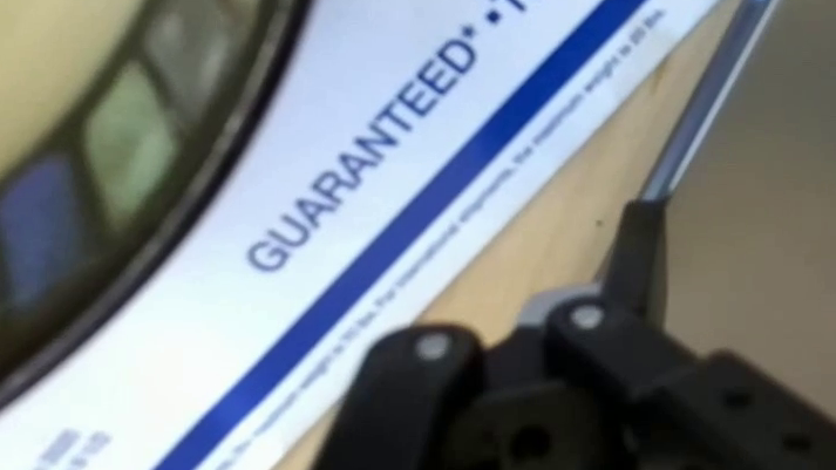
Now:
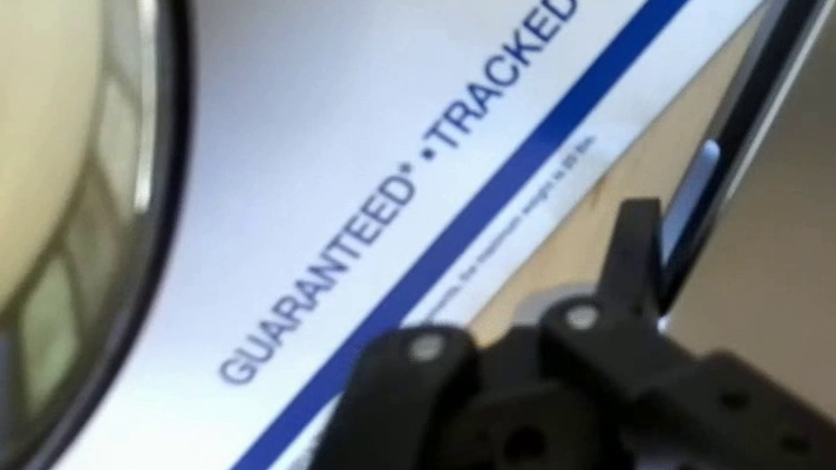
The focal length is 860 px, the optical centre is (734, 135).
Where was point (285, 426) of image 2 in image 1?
[313, 322]
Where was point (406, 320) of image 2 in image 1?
[451, 210]
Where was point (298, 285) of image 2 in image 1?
[342, 159]
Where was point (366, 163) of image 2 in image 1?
[426, 23]
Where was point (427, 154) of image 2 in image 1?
[492, 16]
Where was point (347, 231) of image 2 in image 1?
[400, 100]
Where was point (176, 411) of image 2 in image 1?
[194, 301]
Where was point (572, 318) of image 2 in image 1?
on the gripper
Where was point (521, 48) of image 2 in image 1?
out of view
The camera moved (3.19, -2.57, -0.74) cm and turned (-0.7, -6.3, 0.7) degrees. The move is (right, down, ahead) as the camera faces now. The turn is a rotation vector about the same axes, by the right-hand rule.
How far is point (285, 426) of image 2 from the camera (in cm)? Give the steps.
In image 1: (313, 322)
Lens distortion: small
Without the rotation = (313, 322) rotated by (0.7, 6.3, -0.7) degrees = (428, 307)
Shift in x = 428 - 285 = 143 px
Pixels from centre = 428 - 734 = -306 px
Depth = (focal length * move right - pixels from centre * move ahead) / shift = (860 * 3.19 - (-306) * (-0.74)) / 143 = (2743.4 - 226.44) / 143 = 2516.96 / 143 = 17.6 cm
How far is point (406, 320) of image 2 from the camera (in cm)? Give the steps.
In image 1: (451, 210)
Lens distortion: small
Without the rotation = (451, 210) rotated by (0.7, 6.3, -0.7) degrees = (554, 200)
Shift in x = 554 - 406 = 148 px
Pixels from centre = 554 - 734 = -180 px
Depth = (focal length * move right - pixels from centre * move ahead) / shift = (860 * 3.19 - (-180) * (-0.74)) / 148 = (2743.4 - 133.2) / 148 = 2610.2 / 148 = 17.6 cm
